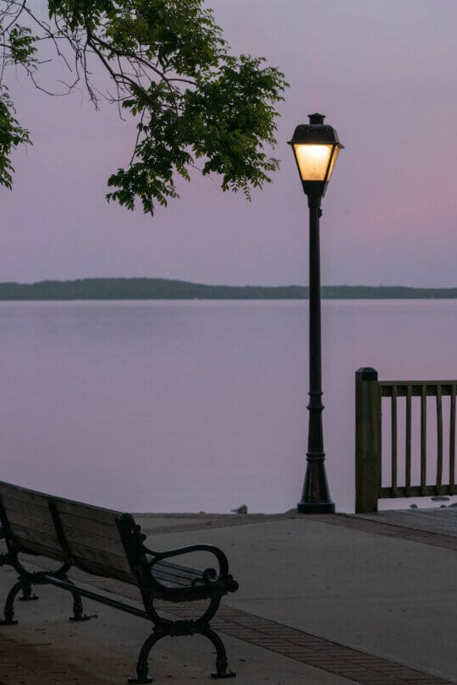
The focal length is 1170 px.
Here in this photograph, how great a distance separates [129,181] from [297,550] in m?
3.56

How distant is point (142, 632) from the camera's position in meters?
6.99

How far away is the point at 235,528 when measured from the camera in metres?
10.6

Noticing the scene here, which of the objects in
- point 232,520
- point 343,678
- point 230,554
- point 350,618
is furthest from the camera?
point 232,520

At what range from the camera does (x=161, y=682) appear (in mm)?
5906

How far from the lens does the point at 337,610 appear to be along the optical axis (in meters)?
7.47

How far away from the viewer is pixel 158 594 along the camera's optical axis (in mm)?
5831

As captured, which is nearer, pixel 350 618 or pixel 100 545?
pixel 100 545

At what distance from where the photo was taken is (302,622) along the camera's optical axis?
283 inches

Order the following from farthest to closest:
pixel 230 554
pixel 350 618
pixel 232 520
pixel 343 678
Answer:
pixel 232 520
pixel 230 554
pixel 350 618
pixel 343 678

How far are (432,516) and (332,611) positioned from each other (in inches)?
158

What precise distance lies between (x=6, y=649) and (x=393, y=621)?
2.36 metres

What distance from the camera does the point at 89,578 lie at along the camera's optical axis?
847cm

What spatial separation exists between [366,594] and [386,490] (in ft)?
11.6

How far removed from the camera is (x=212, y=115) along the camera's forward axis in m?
10.3

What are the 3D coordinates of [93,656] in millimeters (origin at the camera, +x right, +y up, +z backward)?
(-728, -1695, -6347)

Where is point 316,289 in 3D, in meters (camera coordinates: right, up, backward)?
(0.89, 0.54, -11.85)

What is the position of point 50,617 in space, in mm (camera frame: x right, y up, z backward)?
(-1098, -1697, -7242)

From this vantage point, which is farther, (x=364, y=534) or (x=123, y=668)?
(x=364, y=534)

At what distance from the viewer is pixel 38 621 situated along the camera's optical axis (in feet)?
23.5

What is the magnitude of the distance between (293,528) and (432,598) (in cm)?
280

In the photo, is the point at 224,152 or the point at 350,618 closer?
the point at 350,618

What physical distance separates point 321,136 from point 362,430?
296 centimetres
